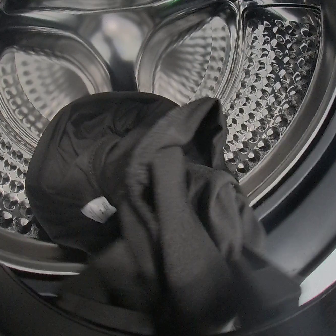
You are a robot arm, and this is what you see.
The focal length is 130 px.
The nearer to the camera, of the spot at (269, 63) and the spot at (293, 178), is the spot at (293, 178).
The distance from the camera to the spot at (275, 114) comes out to 0.175 metres.
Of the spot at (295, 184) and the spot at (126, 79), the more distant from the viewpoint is the spot at (126, 79).
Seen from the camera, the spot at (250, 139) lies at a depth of 0.220 metres.
